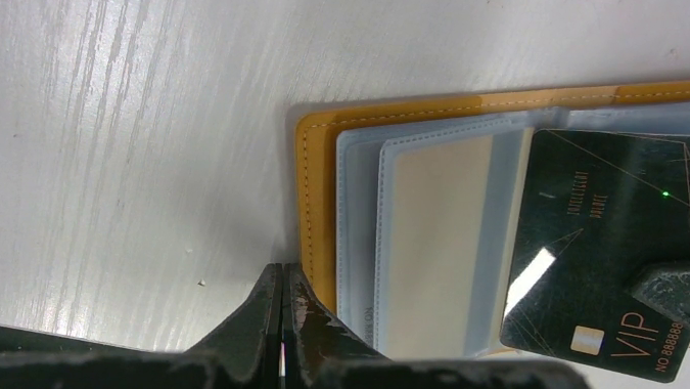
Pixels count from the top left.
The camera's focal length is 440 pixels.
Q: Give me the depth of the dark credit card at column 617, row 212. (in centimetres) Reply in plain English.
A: The depth of the dark credit card at column 617, row 212 is 13.3 centimetres.
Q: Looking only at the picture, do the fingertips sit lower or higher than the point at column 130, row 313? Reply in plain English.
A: The fingertips are higher in the picture.
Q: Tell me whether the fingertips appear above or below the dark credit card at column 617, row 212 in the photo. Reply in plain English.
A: In the photo, the fingertips are below the dark credit card at column 617, row 212.
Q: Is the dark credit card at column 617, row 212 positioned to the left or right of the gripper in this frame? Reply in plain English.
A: Relative to the end effector, the dark credit card at column 617, row 212 falls on the right.
